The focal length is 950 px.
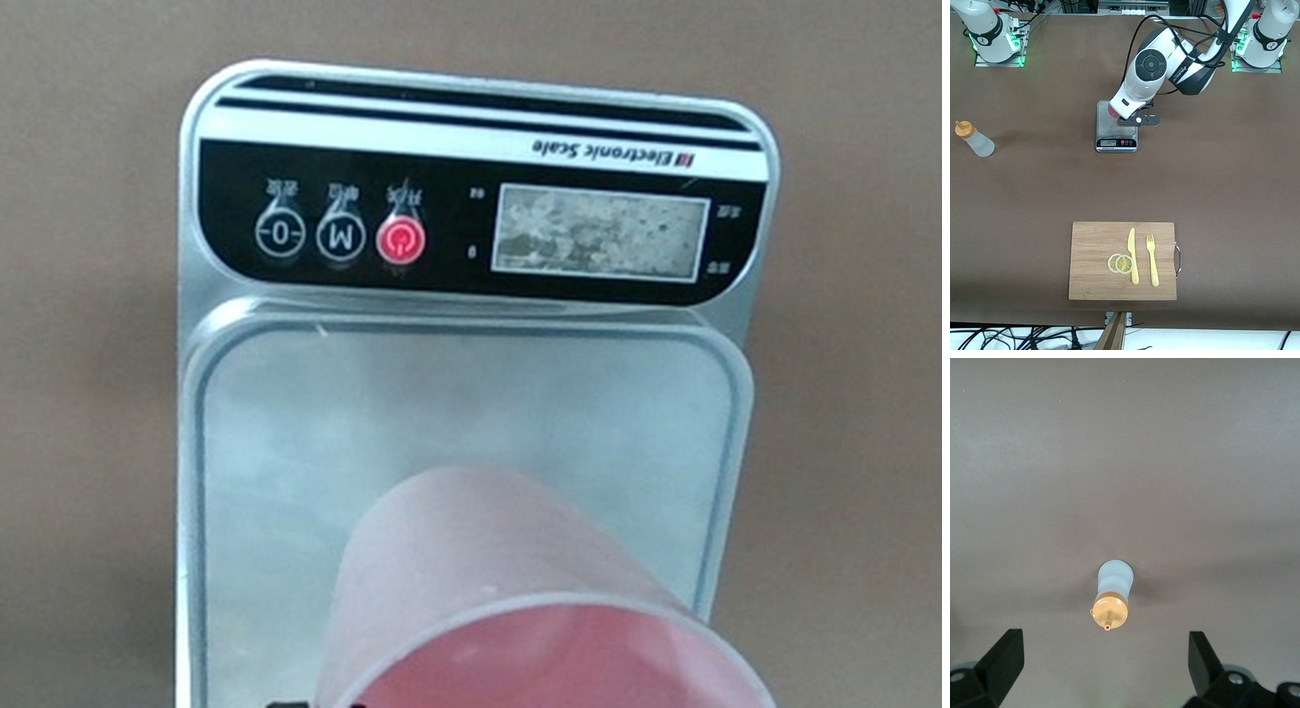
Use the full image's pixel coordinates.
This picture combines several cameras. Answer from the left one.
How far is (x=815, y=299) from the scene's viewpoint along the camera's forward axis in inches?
11.10

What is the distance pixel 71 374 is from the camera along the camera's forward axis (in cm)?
24.2

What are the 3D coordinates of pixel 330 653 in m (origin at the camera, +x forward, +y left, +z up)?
(0.165, 0.025, -0.054)

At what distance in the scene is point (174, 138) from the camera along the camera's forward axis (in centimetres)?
23.1

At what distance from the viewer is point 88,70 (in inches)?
8.74

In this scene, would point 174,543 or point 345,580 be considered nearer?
point 345,580

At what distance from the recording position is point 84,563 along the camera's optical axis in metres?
0.258

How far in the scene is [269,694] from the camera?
24.6 cm

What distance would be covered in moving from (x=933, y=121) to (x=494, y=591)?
0.206m

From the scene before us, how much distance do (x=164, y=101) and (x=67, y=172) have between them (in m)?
0.030

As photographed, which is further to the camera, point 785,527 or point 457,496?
point 785,527

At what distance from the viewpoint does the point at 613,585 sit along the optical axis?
14.6cm

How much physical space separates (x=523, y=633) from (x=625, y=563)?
0.059 metres

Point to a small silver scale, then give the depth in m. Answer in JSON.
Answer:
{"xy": [393, 421], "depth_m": 0.230}

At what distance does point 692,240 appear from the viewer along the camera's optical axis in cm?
24.9

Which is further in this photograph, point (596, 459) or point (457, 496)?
point (596, 459)

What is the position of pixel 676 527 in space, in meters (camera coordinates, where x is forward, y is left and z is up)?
(0.256, -0.054, -0.047)

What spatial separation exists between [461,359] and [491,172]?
0.046m
